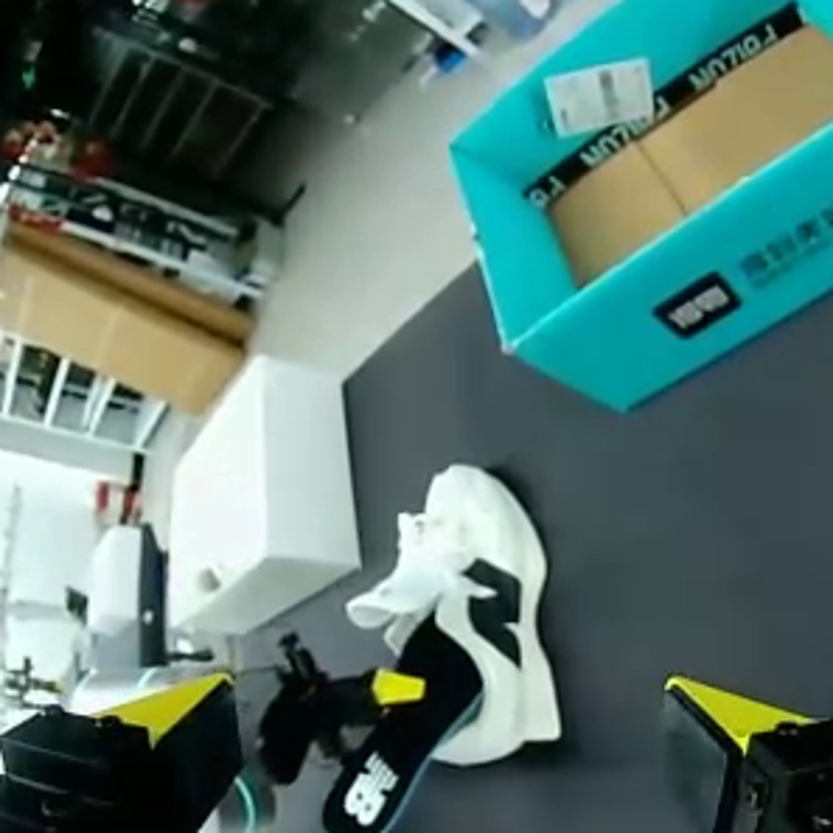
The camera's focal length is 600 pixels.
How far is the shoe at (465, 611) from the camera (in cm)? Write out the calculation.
Physical span ≈ 24.7 cm
Opposite edges: (407, 516), (545, 741)
Span in pixels = √((545 − 407)² + (741 − 516)²) = 264 px
Depth = focal length × physical span / span in pixels = 600 × 24.7 / 264 = 56.1 cm
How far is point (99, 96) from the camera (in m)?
3.469
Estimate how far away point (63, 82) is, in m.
3.242
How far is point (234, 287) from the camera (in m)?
3.388
